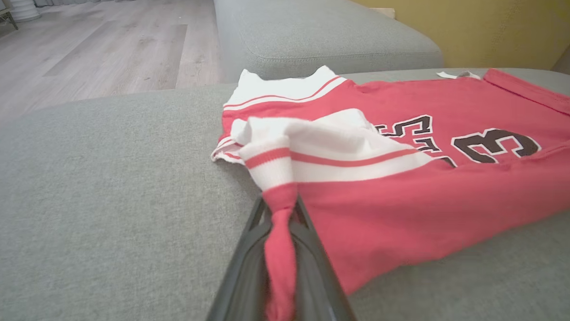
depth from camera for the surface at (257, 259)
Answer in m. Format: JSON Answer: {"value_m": 0.069}
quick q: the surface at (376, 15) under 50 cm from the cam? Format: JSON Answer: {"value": false}
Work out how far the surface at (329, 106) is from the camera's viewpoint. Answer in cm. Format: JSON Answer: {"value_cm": 25.9}
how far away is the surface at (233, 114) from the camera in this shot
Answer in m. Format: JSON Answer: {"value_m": 0.247}
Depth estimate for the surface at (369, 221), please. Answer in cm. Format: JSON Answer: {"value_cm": 12.6}
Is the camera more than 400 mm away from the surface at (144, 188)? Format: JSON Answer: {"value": false}
